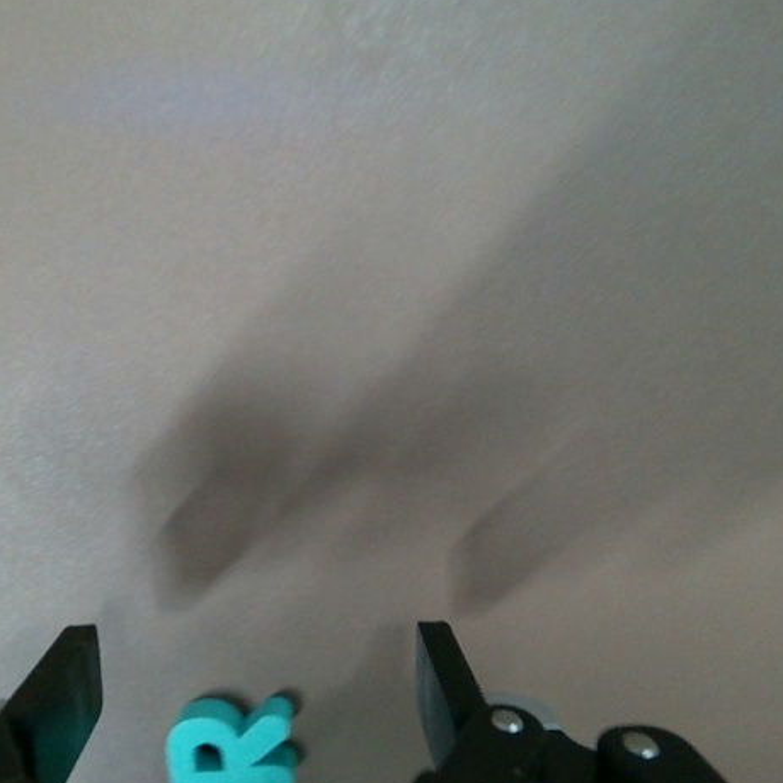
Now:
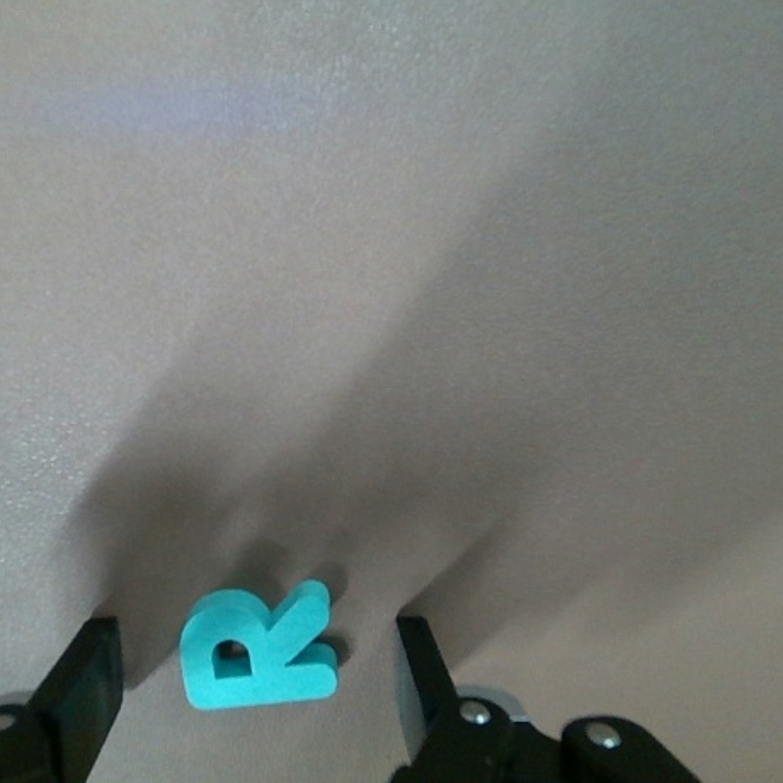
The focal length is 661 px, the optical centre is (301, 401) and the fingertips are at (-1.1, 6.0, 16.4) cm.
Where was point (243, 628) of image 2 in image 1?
[219, 735]
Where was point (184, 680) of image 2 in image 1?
[169, 771]
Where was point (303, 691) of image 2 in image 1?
out of view
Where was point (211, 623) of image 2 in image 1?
[193, 730]
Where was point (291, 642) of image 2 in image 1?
[258, 747]
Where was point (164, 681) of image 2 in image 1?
[152, 770]
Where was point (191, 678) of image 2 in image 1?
[174, 770]
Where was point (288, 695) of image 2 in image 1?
out of view
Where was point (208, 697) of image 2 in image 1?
out of view
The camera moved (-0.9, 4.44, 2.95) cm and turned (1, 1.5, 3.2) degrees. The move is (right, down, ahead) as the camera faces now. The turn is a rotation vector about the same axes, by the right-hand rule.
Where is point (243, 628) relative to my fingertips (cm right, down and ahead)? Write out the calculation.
In image 1: (219, 735)
Lens distortion: small
With the camera's turn undone = (219, 735) rotated by (-1, -1.5, -3.2) degrees = (220, 755)
Shift in y = 755 - 628 = 127 px
Pixels from centre = 755 - 401 = 354 px
Depth = (focal length * move down - pixels from centre * move ahead) / shift = (661 * 4.44 - 354 * 2.95) / 127 = (2934.84 - 1044.3) / 127 = 1890.54 / 127 = 14.9 cm
Right of the camera = (x - centre x) * depth / focal length = (243 - 301) * 14.9 / 661 = -1.3 cm
Down from the camera = (y - centre y) * depth / focal length = (628 - 401) * 14.9 / 661 = 5.1 cm
From the fingertips = (right, down, depth) - fingertips = (-1.3, 5.1, 14.9) - (-1.1, 6.0, 16.4) = (-0.2, -0.9, -1.5) cm
Between the fingers? yes
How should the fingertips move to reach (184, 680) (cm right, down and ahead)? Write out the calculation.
In image 1: (169, 771)
Lens distortion: small
With the camera's turn undone = (169, 771) rotated by (-1, -1.5, -3.2) degrees = (171, 796)
Shift in y = 796 - 680 = 116 px
Pixels from centre = 796 - 401 = 395 px
Depth = (focal length * move down - pixels from centre * move ahead) / shift = (661 * 4.44 - 395 * 2.95) / 116 = (2934.84 - 1165.25) / 116 = 1769.59 / 116 = 15.3 cm
Right of the camera = (x - centre x) * depth / focal length = (184 - 301) * 15.3 / 661 = -2.7 cm
Down from the camera = (y - centre y) * depth / focal length = (680 - 401) * 15.3 / 661 = 6.5 cm
From the fingertips = (right, down, depth) - fingertips = (-2.7, 6.5, 15.3) - (-1.1, 6.0, 16.4) = (-1.6, 0.5, -1.1) cm
Between the fingers? yes
